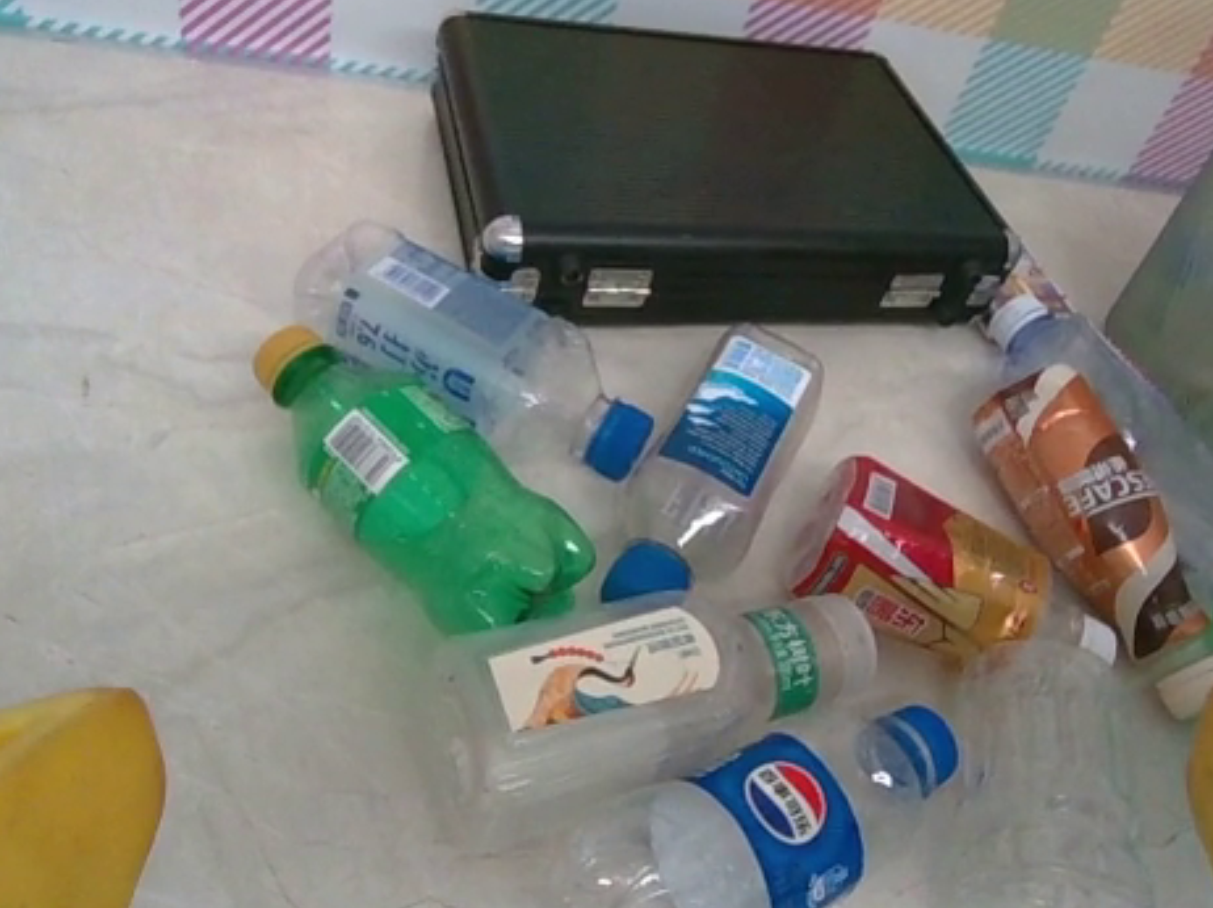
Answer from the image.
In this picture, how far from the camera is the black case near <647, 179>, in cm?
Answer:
Looks like 51.8 cm.
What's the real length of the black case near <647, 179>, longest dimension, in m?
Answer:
I make the black case near <647, 179> about 0.302 m.
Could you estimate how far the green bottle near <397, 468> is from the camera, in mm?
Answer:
It's roughly 369 mm from the lens.
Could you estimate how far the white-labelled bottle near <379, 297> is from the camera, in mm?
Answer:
428 mm.
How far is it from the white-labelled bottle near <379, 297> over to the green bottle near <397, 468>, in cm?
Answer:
It comes to 9.0 cm.
